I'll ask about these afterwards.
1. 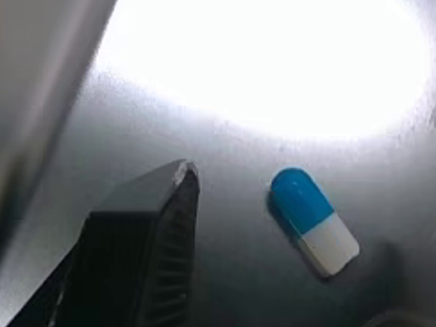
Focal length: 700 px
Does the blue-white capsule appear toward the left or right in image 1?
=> right
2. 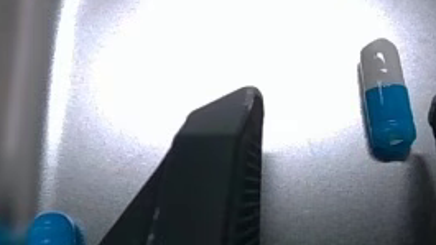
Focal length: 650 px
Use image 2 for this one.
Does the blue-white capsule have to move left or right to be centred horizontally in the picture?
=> left
